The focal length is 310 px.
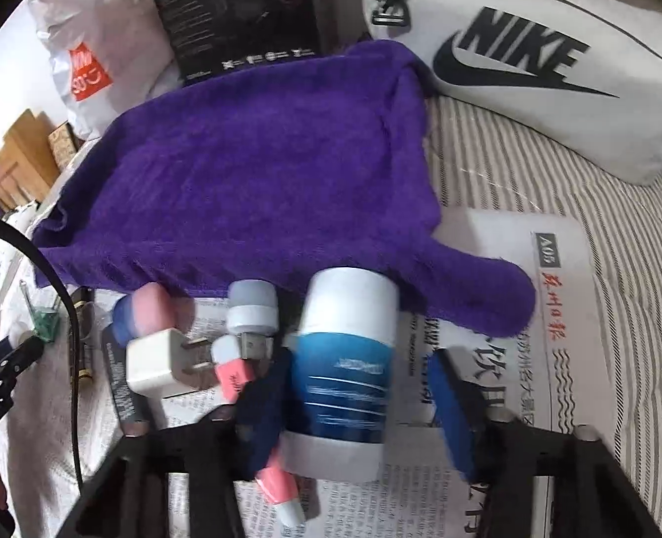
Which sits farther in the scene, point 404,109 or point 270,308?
point 404,109

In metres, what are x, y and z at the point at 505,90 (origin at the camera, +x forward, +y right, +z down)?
(0.173, 0.126, -0.137)

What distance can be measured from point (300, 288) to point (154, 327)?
0.081 m

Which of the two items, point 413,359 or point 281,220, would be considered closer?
point 413,359

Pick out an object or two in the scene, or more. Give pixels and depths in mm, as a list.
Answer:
- Nike bag [554,64]: 130 mm
- usb night light [252,309]: 125 mm
- white charger plug [158,361]: 115 mm
- pink highlighter [277,480]: 95 mm

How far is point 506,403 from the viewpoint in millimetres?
102

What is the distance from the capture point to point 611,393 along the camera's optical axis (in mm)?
88

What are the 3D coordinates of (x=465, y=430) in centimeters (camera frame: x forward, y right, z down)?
(6.7, 3.5, 4.3)

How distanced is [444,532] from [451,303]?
9.5cm

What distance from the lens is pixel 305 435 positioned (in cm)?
8.7

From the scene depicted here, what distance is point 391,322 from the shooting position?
0.108 metres

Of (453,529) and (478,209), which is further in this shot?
(478,209)

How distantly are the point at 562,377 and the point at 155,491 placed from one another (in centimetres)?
15.4

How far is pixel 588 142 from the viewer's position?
153 millimetres

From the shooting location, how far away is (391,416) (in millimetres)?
111

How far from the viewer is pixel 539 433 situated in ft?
0.195

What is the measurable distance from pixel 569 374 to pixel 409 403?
0.247 feet

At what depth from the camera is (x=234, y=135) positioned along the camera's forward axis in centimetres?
23.1
